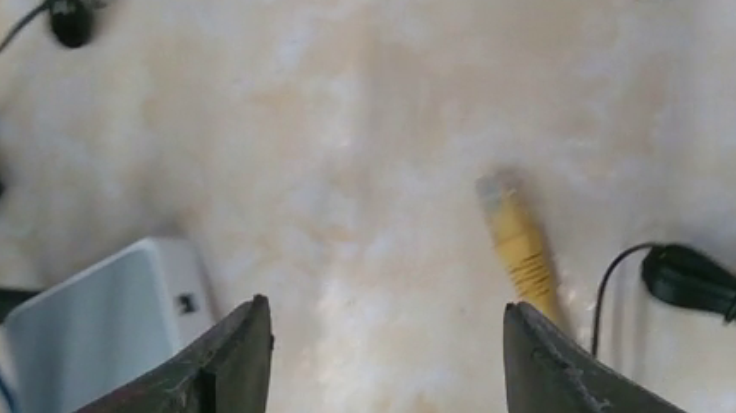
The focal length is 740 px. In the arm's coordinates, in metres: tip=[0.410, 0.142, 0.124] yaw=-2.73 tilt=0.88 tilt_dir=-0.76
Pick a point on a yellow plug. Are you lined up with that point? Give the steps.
Yellow plug: pixel (519, 239)
Where the gripper would land if it went straight down: (523, 261)
Offset right in the picture ≈ -0.001 m
Offset up in the picture ≈ 0.007 m
Picture right, in the arm's axes = (cos(yaw), sin(yaw)) = (cos(-2.73), sin(-2.73)) = (-0.916, -0.400)
Picture up, in the arm's axes = (-sin(yaw), cos(yaw)) = (0.400, -0.916)
Move = offset right × picture right + offset up × picture up = -0.001 × (-0.916, -0.400) + 0.007 × (0.400, -0.916) = (0.004, -0.006) m
Goal = tip + move = (0.410, 0.142) + (0.004, -0.006) = (0.414, 0.136) m
Length of the move = √(0.004² + (-0.006)²) = 0.007 m
Lined up (within 0.02 m)? 0.007 < 0.02, so yes
